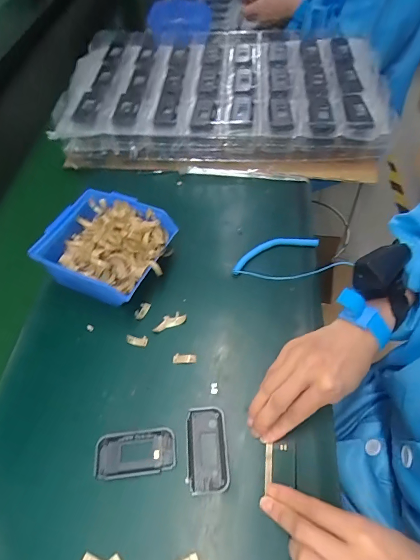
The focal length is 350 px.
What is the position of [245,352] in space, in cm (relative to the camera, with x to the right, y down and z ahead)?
(4.0, 8.2, 38.7)

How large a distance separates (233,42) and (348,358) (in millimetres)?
636

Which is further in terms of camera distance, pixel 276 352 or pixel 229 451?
pixel 276 352

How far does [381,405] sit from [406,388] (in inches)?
6.13

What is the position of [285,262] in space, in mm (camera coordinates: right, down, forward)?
(99, -22, 454)

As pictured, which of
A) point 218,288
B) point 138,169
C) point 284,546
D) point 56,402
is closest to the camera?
point 284,546

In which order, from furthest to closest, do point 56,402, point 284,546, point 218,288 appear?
point 218,288 > point 56,402 > point 284,546

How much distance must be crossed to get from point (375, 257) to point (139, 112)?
429mm

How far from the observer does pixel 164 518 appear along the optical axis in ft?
0.98

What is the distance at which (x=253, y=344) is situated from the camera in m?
0.39

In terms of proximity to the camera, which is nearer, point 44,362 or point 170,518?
point 170,518

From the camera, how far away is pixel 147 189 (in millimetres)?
561

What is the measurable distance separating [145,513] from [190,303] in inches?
8.66

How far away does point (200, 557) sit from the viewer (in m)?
0.28

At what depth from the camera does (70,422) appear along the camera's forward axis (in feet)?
1.18

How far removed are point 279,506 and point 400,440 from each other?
0.465ft

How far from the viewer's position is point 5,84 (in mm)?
1072

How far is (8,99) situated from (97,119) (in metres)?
0.78

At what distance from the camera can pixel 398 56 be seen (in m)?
0.77

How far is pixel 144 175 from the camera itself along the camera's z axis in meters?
0.58

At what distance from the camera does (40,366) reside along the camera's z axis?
15.31 inches

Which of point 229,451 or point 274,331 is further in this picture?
point 274,331

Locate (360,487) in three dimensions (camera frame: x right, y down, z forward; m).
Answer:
(0.175, 0.242, 0.389)
